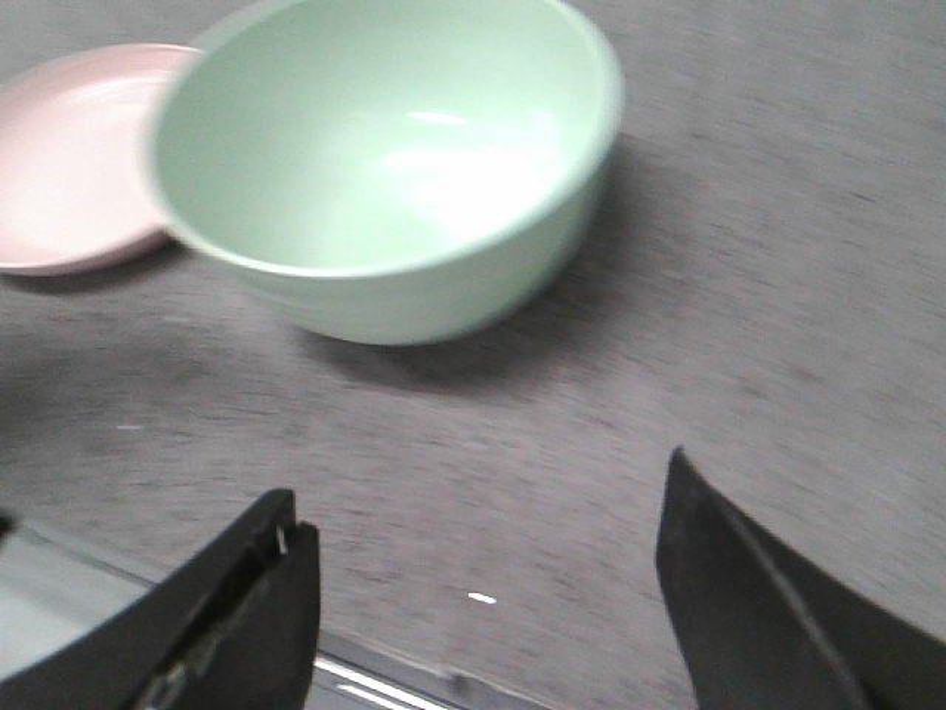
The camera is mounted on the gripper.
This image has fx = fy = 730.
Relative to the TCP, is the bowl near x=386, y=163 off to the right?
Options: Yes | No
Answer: No
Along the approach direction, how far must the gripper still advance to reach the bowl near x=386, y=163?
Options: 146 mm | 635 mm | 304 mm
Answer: 304 mm
